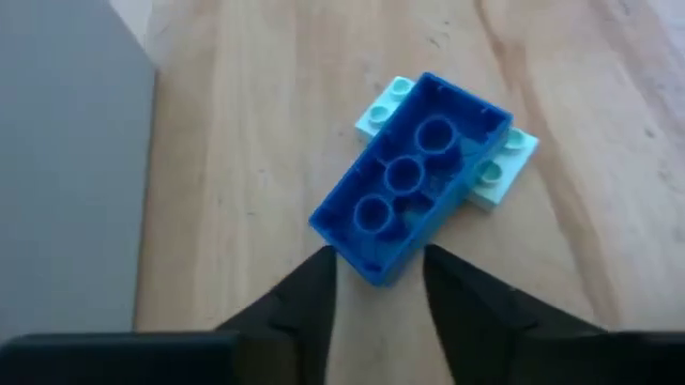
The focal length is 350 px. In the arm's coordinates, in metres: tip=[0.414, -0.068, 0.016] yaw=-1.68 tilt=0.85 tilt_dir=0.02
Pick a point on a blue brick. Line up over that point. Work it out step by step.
Blue brick: pixel (412, 193)
Where the gripper would land: (377, 256)
Gap right in the image ≈ 0.011 m
Gap up in the image ≈ 0.015 m
Image right, in the arm's axes = (cos(yaw), sin(yaw)) = (cos(-1.68), sin(-1.68)) = (-0.109, -0.994)
Image up, in the arm's axes = (-sin(yaw), cos(yaw)) = (0.994, -0.109)
Move = gap right × image right + gap up × image up = 0.011 × (-0.109, -0.994) + 0.015 × (0.994, -0.109) = (0.014, -0.013) m
New position = tip + move = (0.414, -0.068) + (0.014, -0.013) = (0.428, -0.081) m
Length of the move = √(0.014² + (-0.013)²) = 0.019 m
Lined up already (within 0.02 m)? 0.019 < 0.02, so yes
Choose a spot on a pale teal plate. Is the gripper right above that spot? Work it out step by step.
Pale teal plate: pixel (503, 170)
Where the gripper would land: (377, 256)
Gap right in the image ≈ 0.044 m
Gap up in the image ≈ 0.029 m
Image right, in the arm's axes = (cos(yaw), sin(yaw)) = (cos(-1.68), sin(-1.68)) = (-0.109, -0.994)
Image up, in the arm's axes = (-sin(yaw), cos(yaw)) = (0.994, -0.109)
Move = gap right × image right + gap up × image up = 0.044 × (-0.109, -0.994) + 0.029 × (0.994, -0.109) = (0.024, -0.047) m
New position = tip + move = (0.414, -0.068) + (0.024, -0.047) = (0.438, -0.115) m
Length of the move = √(0.024² + (-0.047)²) = 0.053 m
Lined up (within 0.02 m)? 0.053 ≥ 0.02, so no
